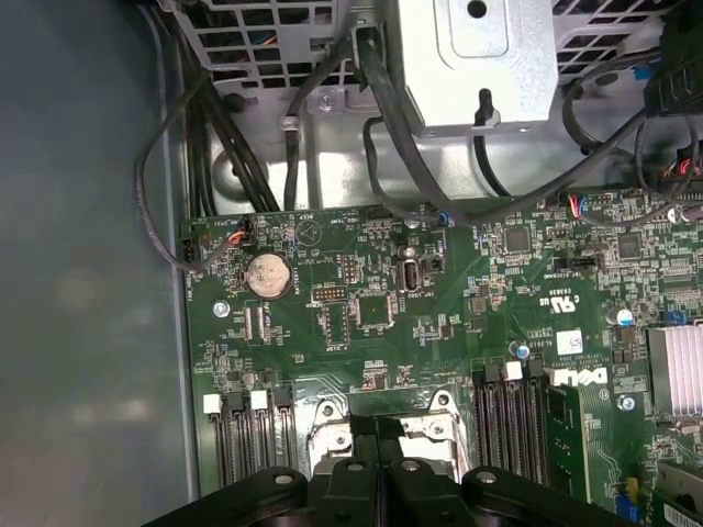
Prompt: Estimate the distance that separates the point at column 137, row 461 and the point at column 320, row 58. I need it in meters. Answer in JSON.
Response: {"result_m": 0.177}

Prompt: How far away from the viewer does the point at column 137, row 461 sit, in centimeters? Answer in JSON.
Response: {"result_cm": 15.0}

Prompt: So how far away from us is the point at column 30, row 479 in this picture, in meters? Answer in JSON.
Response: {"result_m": 0.094}

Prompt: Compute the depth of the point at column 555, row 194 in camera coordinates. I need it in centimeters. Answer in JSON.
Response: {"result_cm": 21.8}

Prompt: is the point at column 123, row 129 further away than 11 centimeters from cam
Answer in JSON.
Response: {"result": true}

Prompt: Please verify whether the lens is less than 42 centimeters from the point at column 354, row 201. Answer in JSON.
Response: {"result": true}

